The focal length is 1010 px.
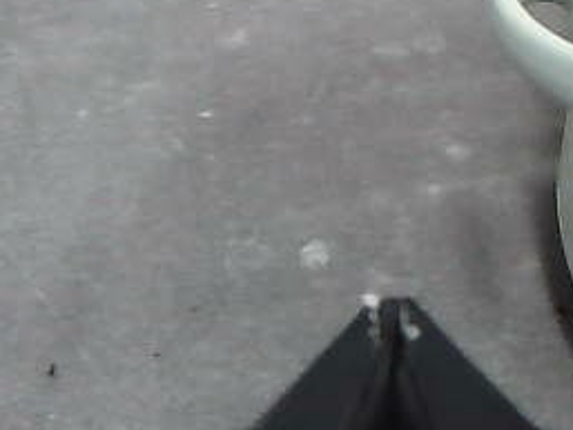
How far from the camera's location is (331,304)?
1.022 ft

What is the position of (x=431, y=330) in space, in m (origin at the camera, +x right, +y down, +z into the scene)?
(0.017, 0.013, 0.117)

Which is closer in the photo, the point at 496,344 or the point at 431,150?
the point at 496,344

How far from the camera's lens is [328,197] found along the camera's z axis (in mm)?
354

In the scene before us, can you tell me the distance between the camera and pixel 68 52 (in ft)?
1.475

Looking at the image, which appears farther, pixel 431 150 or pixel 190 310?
pixel 431 150

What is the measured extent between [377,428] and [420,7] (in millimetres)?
379

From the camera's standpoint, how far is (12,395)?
11.50 inches

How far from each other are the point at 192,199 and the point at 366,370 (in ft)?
0.830

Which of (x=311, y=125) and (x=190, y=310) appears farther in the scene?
(x=311, y=125)

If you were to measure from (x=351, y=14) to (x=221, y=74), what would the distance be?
0.254ft

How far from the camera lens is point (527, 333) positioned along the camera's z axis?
296 mm

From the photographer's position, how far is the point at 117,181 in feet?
1.211

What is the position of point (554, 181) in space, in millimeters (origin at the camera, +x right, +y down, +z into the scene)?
(94, -11, 350)

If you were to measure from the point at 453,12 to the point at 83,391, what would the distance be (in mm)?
259

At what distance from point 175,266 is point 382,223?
0.069 metres

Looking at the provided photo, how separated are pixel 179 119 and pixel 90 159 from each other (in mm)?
39

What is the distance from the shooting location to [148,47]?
1.475ft

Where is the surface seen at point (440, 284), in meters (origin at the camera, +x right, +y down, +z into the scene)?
(0.048, 0.022, 0.314)

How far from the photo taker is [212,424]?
0.911ft

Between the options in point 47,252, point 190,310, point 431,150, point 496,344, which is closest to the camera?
point 496,344

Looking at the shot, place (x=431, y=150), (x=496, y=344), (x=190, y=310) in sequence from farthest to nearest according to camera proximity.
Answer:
(x=431, y=150)
(x=190, y=310)
(x=496, y=344)

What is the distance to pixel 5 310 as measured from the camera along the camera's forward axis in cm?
31.9
